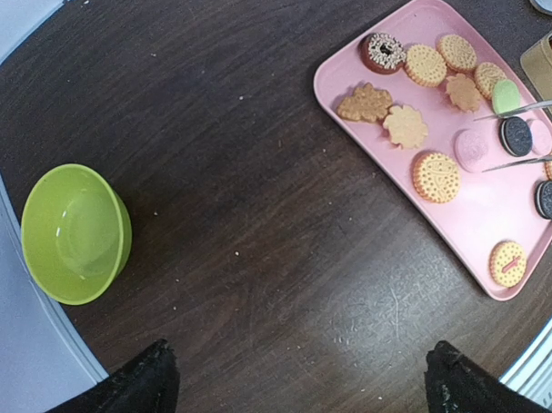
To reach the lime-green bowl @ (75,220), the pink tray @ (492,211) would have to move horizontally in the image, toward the left.
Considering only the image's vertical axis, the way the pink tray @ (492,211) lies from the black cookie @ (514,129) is down.
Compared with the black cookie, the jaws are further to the left in the image.
